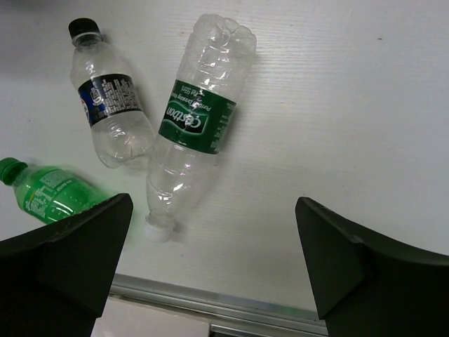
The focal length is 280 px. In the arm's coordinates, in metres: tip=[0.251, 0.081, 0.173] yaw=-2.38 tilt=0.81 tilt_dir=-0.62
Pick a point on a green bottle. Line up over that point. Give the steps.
Green bottle: at (50, 193)
Where the gripper would land: (247, 173)
Error right in the picture ≈ -0.205 m
Error up in the picture ≈ -0.022 m
Picture right, in the arm's axes = (cos(yaw), sin(yaw)) = (cos(-2.38), sin(-2.38)) = (-0.724, -0.690)
Picture up, in the arm's axes = (-sin(yaw), cos(yaw)) = (0.690, -0.724)
Move = error right × picture right + error up × picture up = -0.205 × (-0.724, -0.690) + (-0.022) × (0.690, -0.724) = (0.133, 0.157) m
Target = tip + move = (0.251, 0.081) + (0.133, 0.157) = (0.384, 0.238) m
Distance to move = √(0.133² + 0.157²) = 0.206 m
Lined up before the move (within 0.02 m)? 0.206 ≥ 0.02, so no
